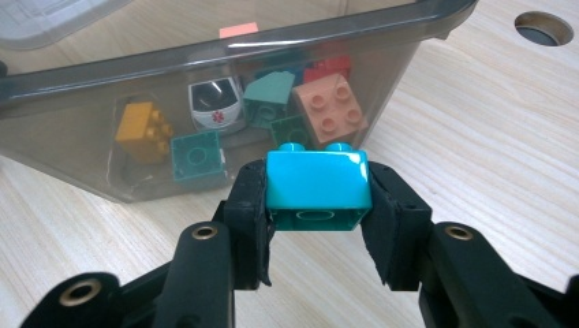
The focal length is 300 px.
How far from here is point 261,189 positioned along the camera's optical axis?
0.081 meters

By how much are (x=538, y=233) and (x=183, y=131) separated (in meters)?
0.225

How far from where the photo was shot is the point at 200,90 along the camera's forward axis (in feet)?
0.377

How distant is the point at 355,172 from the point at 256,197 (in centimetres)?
3.2

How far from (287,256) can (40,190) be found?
192 millimetres

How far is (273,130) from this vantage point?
158 millimetres

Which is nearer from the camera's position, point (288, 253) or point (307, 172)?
point (307, 172)

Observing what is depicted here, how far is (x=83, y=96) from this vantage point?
0.300 ft

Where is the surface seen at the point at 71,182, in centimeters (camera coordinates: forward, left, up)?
(16.3, 12.0, -1.0)

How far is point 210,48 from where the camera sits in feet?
0.311

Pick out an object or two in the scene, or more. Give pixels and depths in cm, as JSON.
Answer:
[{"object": "bin", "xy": [205, 62], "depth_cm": 9.3}]

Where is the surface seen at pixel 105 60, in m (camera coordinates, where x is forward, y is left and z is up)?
(0.093, 0.058, 0.033)

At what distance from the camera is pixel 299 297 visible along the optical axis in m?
0.179

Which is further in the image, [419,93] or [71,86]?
[419,93]

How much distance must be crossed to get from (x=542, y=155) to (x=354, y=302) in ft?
0.583

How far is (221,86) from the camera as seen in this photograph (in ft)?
0.378

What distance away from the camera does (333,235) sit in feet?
0.641

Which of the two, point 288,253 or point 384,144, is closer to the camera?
point 288,253
